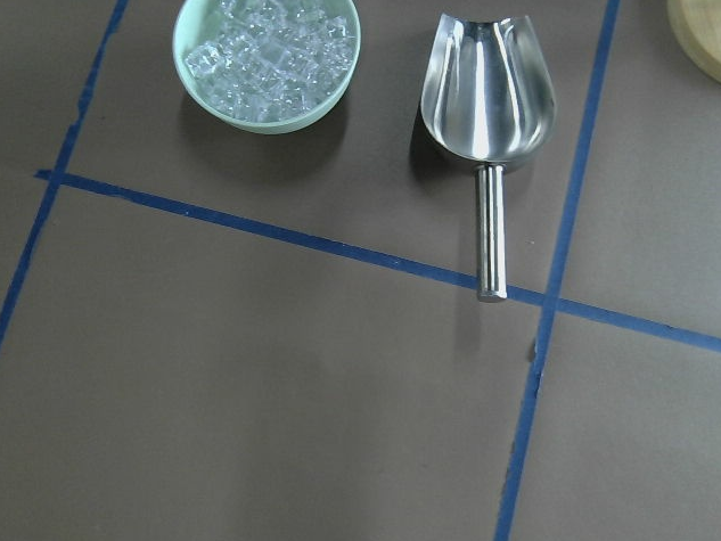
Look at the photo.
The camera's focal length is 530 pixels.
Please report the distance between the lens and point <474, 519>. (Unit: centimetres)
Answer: 37.2 cm
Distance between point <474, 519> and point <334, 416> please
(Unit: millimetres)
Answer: 122 mm
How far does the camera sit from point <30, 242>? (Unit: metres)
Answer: 0.416 m
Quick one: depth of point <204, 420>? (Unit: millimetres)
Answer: 390 mm
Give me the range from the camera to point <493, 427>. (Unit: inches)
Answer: 15.0 in
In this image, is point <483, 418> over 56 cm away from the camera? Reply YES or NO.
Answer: NO
